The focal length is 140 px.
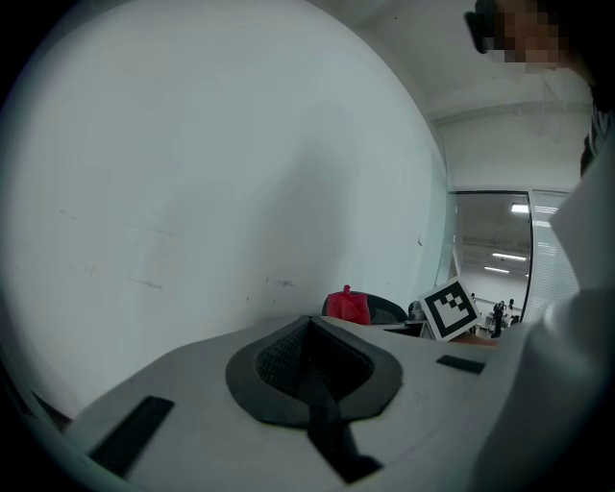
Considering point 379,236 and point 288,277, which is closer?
point 288,277

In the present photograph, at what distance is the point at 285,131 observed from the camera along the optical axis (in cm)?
29.1

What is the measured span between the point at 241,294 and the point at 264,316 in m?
0.08

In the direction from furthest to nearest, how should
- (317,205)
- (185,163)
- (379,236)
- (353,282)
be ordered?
(379,236)
(353,282)
(317,205)
(185,163)

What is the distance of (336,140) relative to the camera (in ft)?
1.21

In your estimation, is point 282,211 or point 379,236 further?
point 379,236

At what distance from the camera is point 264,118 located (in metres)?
0.26

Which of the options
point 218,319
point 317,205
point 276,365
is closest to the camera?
point 276,365

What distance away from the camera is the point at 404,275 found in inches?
25.90

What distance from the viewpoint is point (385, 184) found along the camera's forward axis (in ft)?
1.66

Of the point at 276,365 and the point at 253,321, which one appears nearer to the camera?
the point at 276,365

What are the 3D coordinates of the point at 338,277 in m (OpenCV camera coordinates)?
(0.089, 0.093, 0.412)

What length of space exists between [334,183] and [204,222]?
12.95 inches

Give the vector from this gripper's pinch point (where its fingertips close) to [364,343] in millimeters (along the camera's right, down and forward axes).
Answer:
(22, -1, -44)

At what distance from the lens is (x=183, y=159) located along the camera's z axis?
195 mm

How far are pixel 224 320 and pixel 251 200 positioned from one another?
10.10 inches

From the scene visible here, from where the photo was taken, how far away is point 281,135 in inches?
11.30

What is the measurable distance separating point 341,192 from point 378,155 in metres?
0.28

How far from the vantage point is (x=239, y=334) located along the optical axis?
0.248 feet

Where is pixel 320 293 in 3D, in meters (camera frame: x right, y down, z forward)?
(0.033, 0.131, 0.382)

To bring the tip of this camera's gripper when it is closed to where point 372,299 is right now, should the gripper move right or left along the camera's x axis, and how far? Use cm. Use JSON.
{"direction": "right", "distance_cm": 15.2}

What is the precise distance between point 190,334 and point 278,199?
345 millimetres

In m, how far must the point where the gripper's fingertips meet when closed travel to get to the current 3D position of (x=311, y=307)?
0.28

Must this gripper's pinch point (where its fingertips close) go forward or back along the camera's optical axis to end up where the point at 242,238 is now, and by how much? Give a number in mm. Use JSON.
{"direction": "forward", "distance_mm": 162}

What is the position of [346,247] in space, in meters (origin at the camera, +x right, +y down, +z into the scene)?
(0.112, 0.006, 0.418)

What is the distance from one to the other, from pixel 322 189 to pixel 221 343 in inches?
14.37

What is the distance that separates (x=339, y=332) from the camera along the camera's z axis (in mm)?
80
